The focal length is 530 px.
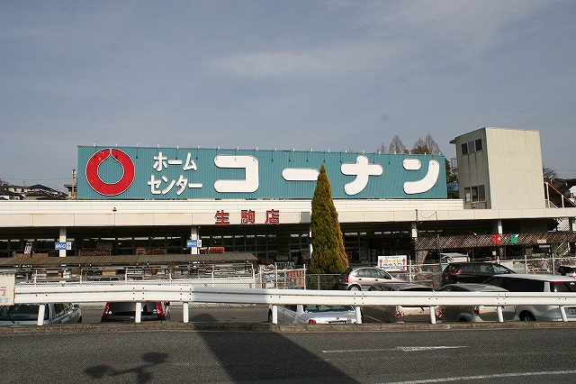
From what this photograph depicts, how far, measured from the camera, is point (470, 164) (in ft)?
137

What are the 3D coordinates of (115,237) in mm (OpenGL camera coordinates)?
(-12234, -3226, -37812)

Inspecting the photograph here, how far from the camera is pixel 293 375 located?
7.73 meters

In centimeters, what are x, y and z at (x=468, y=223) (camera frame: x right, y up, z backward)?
(1476, -254, -4356)

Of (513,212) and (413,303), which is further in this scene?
(513,212)

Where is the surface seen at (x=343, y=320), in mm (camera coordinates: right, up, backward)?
(1353, -3136, -13023)

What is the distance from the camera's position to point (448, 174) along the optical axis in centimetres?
6862

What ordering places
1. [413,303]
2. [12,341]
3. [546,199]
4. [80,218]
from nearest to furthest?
[12,341], [413,303], [80,218], [546,199]

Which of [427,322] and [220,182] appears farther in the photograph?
[220,182]

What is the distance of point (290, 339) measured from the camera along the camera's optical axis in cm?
1056

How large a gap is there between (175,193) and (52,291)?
25282 millimetres

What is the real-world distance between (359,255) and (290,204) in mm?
8574

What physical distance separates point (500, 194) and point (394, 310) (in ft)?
97.4

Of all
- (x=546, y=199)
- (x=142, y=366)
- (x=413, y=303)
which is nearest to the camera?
(x=142, y=366)

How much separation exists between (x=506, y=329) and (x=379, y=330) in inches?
122

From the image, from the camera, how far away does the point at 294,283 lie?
25.5 meters

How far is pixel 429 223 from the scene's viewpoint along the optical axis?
41094 millimetres

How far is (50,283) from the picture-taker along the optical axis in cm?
2570

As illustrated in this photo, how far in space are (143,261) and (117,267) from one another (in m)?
1.39

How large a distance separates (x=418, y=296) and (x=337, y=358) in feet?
13.7

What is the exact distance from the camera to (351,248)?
42.7m

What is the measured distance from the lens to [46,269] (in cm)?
2888

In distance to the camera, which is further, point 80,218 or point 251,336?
point 80,218
